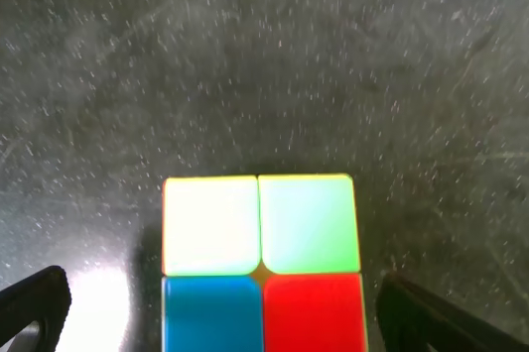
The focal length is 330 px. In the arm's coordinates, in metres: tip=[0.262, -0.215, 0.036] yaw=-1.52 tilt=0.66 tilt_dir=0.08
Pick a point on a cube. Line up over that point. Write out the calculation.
Cube: pixel (308, 204)
Spot straight below the gripper: (224, 276)
Gap right in the picture ~ 0.021 m
Gap up in the picture ~ 0.021 m
Picture right, in the arm's axes = (cos(yaw), sin(yaw)) = (cos(-1.52), sin(-1.52)) = (0.051, -0.999)
Picture up, in the arm's axes = (-sin(yaw), cos(yaw)) = (0.999, 0.051)
Move = gap right * picture right + gap up * picture up = 0.021 * (0.051, -0.999) + 0.021 * (0.999, 0.051) = (0.022, -0.020) m
Goal = tip + move = (0.262, -0.215) + (0.022, -0.020) = (0.284, -0.235) m
Length of the move = sqrt(0.022**2 + (-0.020)**2) = 0.030 m
Lined up to begin with (within 0.02 m)? 0.030 >= 0.02, so no
